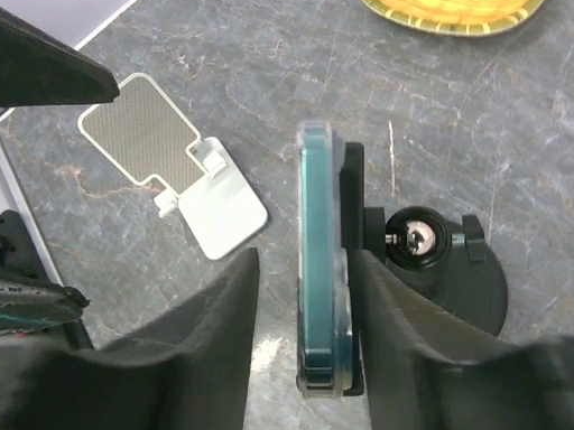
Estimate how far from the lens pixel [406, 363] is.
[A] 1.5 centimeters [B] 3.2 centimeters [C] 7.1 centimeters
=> [C] 7.1 centimeters
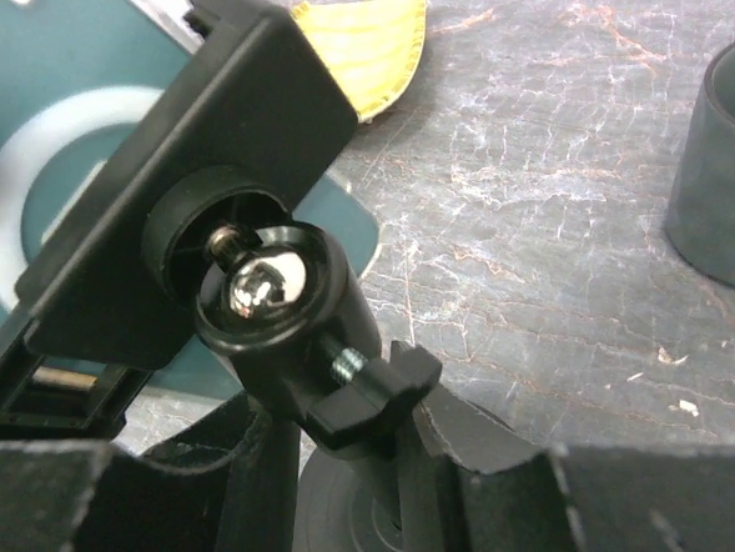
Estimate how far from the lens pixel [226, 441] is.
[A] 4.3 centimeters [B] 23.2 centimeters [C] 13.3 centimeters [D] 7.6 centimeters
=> [D] 7.6 centimeters
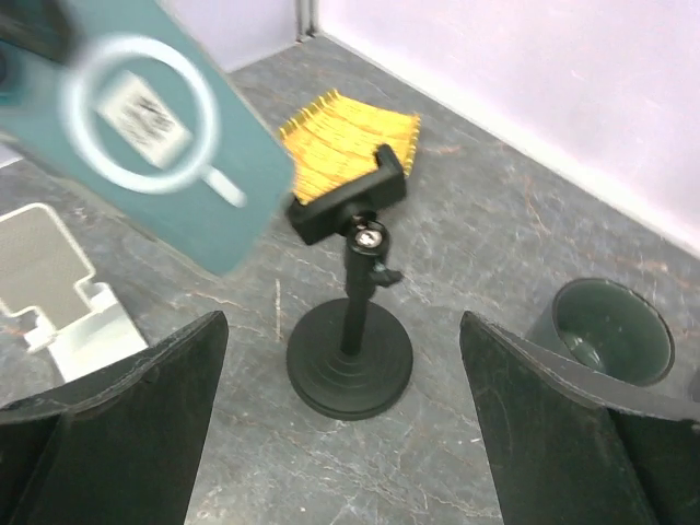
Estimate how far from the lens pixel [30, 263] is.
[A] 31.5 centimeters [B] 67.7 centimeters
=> [A] 31.5 centimeters
